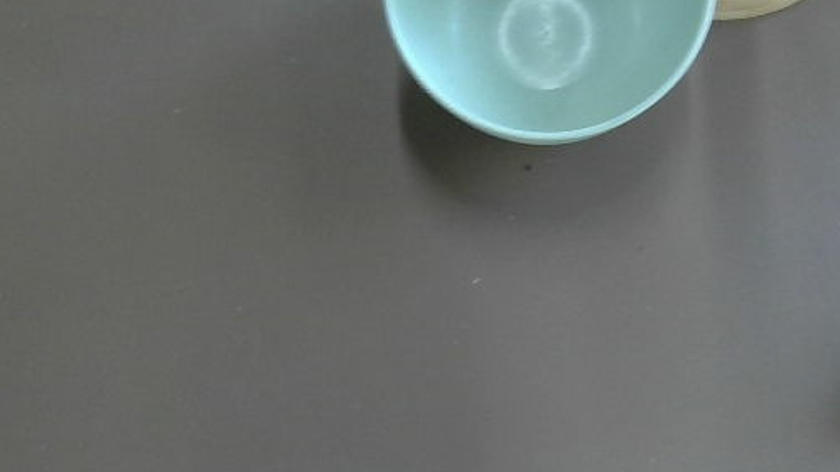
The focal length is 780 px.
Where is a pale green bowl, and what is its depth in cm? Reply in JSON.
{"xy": [549, 7], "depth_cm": 36.5}
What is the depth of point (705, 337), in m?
0.358
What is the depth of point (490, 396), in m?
0.357
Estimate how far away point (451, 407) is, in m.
0.357
